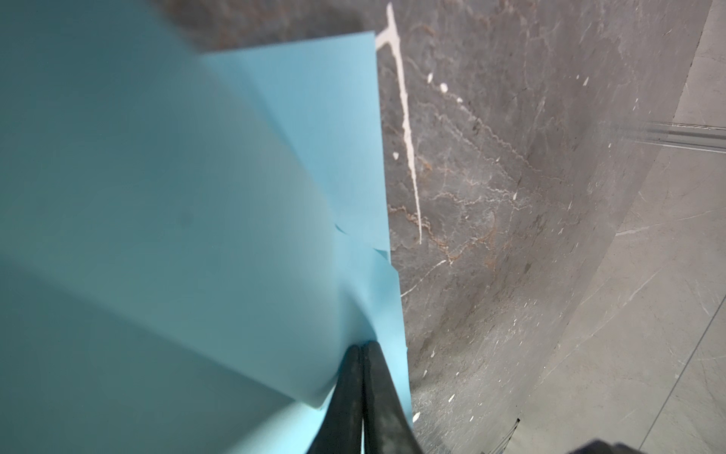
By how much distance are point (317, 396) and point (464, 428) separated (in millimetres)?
256

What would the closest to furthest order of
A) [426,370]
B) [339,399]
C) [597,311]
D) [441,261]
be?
[339,399] → [441,261] → [426,370] → [597,311]

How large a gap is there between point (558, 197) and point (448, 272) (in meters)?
0.13

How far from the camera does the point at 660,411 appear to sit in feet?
1.66

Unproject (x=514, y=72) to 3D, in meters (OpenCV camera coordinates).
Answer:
(0.059, -0.052, 0.098)

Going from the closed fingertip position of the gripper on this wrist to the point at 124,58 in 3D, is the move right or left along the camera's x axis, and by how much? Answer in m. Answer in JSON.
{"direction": "left", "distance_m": 0.033}

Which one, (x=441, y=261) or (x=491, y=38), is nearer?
(x=491, y=38)

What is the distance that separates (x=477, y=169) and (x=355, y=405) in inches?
3.53

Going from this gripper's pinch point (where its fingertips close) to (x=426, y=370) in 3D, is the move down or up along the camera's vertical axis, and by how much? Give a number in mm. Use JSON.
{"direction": "down", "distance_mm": 32}

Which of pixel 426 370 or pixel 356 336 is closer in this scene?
pixel 356 336

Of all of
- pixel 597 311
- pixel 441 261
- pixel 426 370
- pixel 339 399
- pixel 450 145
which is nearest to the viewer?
pixel 339 399

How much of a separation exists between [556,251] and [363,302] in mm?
251

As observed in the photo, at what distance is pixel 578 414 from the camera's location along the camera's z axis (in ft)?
1.90

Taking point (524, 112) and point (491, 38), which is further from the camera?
point (524, 112)

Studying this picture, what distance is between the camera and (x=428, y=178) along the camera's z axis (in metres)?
0.09

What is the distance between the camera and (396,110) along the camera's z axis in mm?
69

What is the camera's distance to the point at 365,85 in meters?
0.06

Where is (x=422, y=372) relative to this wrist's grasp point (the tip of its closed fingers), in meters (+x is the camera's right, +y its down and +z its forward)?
(0.035, 0.032, 0.049)

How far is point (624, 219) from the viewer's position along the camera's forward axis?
1.988 feet

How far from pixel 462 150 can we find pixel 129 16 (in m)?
0.09

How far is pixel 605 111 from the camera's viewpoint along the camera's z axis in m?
0.19

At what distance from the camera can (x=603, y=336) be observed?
585 mm

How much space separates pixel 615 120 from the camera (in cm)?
21.9

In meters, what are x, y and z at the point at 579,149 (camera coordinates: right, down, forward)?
(0.158, -0.044, 0.184)

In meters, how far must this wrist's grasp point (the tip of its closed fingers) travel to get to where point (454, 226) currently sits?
0.06

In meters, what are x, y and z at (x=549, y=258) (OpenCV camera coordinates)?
(0.179, 0.040, 0.243)

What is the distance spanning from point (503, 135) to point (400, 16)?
2.84 inches
